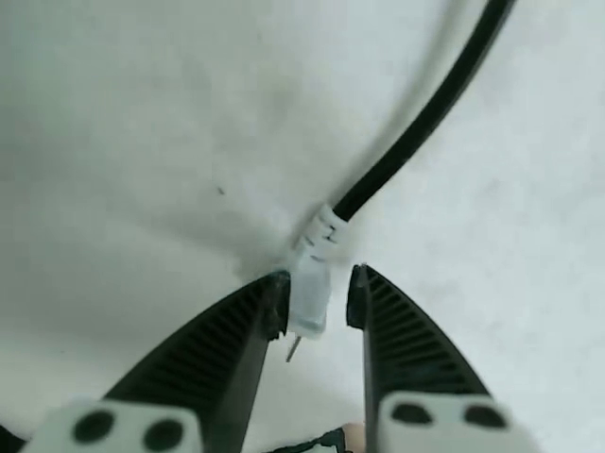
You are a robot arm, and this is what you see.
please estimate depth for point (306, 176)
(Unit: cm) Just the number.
9.7

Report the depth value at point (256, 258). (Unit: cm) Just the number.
11.6

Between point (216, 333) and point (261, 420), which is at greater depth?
point (261, 420)

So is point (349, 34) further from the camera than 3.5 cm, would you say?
Yes.

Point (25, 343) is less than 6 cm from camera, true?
No.

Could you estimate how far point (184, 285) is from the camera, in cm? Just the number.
12.4

